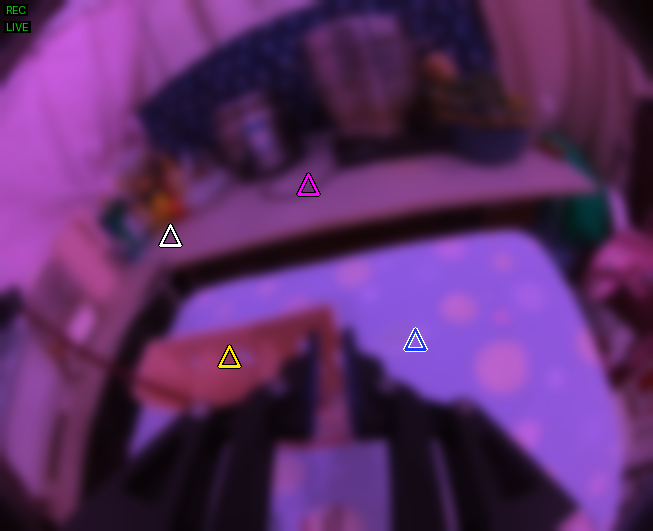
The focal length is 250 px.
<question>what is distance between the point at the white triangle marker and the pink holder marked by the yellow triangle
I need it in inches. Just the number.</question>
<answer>26.1</answer>
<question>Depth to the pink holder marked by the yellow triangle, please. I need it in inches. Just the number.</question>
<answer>7.9</answer>
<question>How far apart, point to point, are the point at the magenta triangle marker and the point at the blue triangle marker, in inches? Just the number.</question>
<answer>17.7</answer>
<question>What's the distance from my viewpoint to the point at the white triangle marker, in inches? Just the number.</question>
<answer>26.9</answer>
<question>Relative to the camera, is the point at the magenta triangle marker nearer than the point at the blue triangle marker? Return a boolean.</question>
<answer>False</answer>
